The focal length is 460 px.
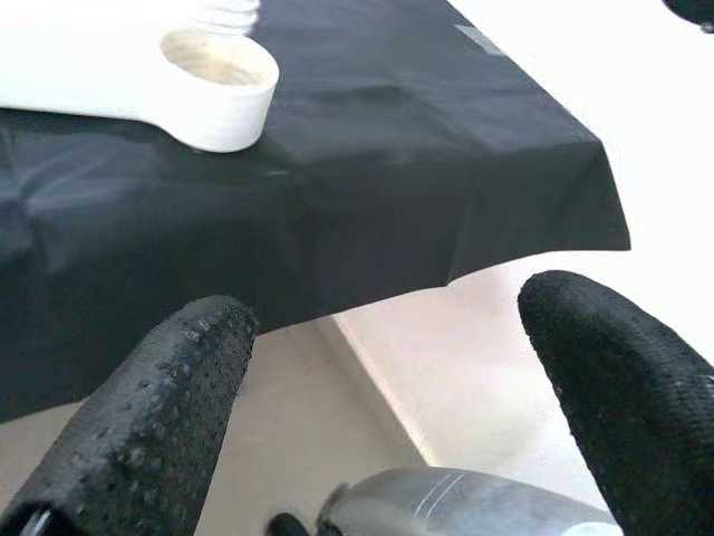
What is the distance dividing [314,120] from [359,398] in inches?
28.45

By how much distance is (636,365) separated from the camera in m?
0.068

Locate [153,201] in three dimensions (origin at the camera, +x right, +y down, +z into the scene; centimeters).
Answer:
(-11.4, -3.7, 24.9)

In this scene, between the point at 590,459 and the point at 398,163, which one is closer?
the point at 590,459

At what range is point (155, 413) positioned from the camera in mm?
60

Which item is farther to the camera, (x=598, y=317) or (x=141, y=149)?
(x=141, y=149)

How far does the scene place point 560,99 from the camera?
553 millimetres

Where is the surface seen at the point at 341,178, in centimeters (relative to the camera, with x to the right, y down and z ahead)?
(-1.2, -6.4, 32.0)

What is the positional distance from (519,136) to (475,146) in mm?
67

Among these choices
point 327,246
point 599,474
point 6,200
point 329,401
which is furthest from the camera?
point 329,401

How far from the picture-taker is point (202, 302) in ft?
0.286

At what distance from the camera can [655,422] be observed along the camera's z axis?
0.064 meters

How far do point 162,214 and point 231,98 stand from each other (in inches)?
2.95

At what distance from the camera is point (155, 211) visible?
25.0cm

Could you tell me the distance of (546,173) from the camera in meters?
0.450

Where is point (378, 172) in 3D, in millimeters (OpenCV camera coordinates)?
(15, -72, 340)

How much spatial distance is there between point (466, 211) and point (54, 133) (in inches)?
12.37

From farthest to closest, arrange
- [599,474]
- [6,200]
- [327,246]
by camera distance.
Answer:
[327,246] → [6,200] → [599,474]

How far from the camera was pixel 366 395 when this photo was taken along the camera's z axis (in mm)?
947

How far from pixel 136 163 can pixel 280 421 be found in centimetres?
68.9

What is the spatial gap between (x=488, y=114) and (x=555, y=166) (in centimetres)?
8.6

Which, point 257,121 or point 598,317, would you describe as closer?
point 598,317

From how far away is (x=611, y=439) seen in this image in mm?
73
